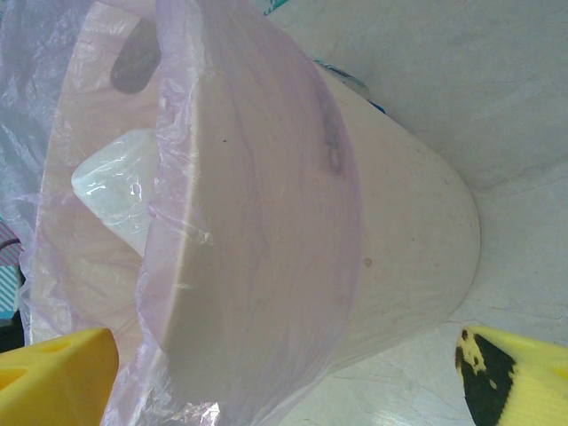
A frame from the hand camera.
[request] Looking at this photo, what's the depth of the spot at (x=287, y=331)? Round it. Reply in plain English.
[reply] Roughly 13 centimeters.
[request] distance the spot at (x=287, y=331) and the spot at (x=374, y=227)
Round it. Reply in plain English.
[reply] Looks like 7 centimeters.
[request] What is the depth value of the spot at (x=146, y=395)? Round it. Reply in plain English.
[reply] Close to 9 centimeters.
[request] From the spot at (x=530, y=342), how far is the spot at (x=361, y=137)? Round it. Reply in plain English.
[reply] About 12 centimeters.
[request] Depth estimate for the spot at (x=530, y=342), please. Round it. Reply in plain English.
[reply] 8 centimeters from the camera.
